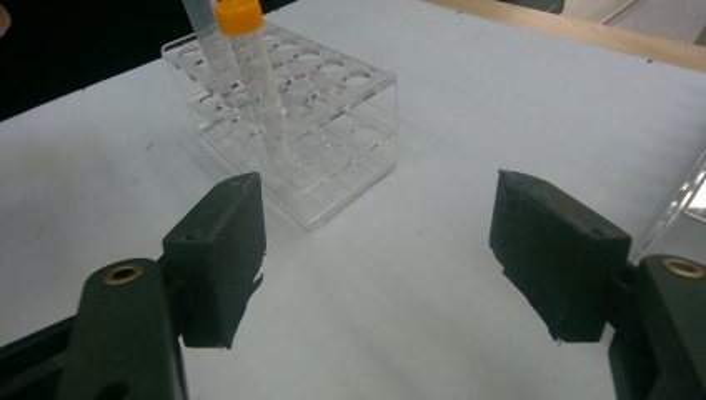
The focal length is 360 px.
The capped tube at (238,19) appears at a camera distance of 16.0 centimetres.
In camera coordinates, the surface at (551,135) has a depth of 26.6 centimetres.
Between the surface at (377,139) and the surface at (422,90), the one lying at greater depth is the surface at (422,90).
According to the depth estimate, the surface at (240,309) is 8.3 centimetres from the camera.
